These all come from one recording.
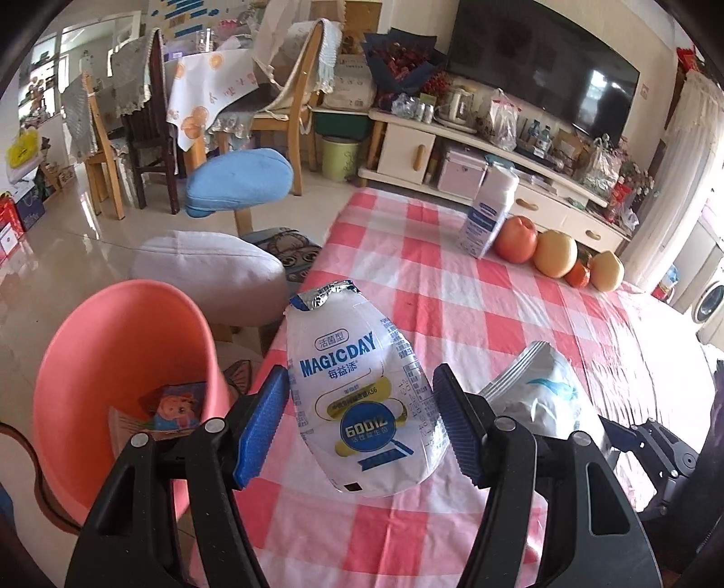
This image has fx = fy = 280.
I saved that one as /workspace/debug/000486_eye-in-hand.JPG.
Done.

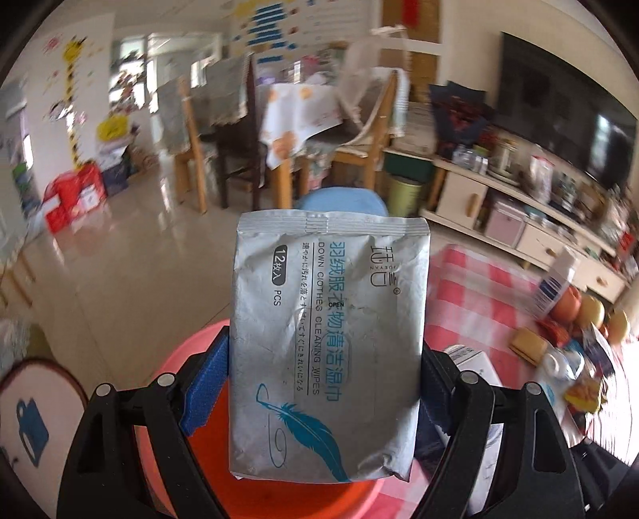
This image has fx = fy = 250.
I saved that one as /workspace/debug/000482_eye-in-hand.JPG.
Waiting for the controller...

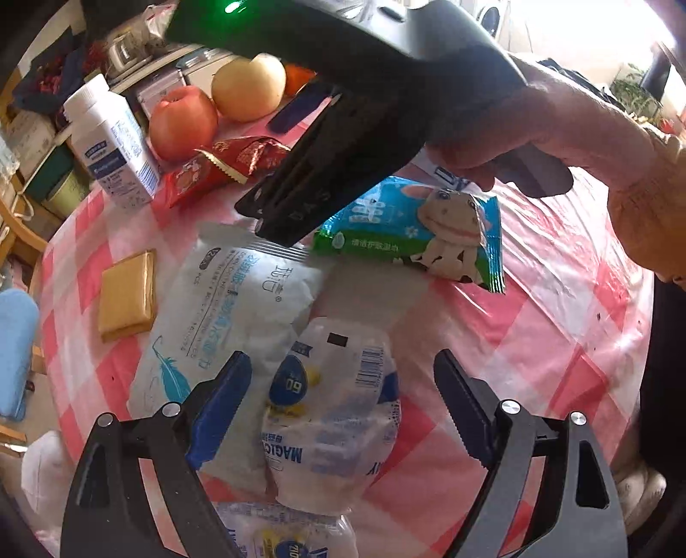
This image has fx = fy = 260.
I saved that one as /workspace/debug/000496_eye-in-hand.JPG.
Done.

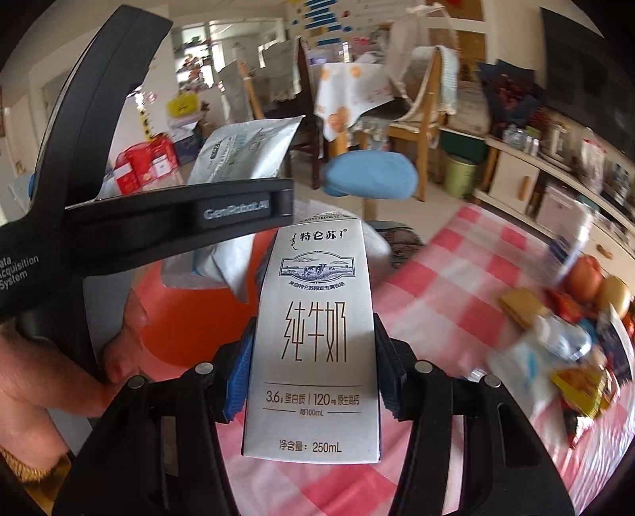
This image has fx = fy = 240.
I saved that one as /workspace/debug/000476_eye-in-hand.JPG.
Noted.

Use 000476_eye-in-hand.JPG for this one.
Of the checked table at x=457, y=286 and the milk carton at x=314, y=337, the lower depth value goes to the milk carton.
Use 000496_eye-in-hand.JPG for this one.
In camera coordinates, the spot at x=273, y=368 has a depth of 114mm.
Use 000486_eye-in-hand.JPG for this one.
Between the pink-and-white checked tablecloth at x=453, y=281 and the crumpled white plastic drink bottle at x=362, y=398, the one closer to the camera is the crumpled white plastic drink bottle.
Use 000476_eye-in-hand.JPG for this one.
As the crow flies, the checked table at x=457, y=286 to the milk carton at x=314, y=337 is 249mm.
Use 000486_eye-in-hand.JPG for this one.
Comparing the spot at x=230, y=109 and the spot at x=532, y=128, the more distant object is the spot at x=532, y=128.
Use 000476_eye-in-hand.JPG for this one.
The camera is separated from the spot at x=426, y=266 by 302mm.
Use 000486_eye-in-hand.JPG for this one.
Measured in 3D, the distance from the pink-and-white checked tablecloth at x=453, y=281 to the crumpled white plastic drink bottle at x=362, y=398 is 272mm.
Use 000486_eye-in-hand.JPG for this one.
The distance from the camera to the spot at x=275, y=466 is 173mm.
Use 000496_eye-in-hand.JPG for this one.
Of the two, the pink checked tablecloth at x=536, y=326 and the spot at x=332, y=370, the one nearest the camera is the spot at x=332, y=370.
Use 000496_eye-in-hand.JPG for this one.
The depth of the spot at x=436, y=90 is 53mm.
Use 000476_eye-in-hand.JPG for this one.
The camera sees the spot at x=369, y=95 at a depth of 1042mm.
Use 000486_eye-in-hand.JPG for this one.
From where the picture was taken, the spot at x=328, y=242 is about 363mm away.
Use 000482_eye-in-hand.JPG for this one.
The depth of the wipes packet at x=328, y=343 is 96mm.
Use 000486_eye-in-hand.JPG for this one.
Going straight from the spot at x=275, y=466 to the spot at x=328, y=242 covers 276mm.
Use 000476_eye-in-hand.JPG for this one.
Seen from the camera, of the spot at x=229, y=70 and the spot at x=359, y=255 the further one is the spot at x=229, y=70.
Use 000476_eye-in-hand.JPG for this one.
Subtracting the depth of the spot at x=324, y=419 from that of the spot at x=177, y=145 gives 2227mm.
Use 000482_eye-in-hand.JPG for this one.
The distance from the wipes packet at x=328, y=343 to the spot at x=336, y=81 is 1309mm.
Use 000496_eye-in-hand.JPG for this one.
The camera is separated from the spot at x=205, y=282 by 134mm.
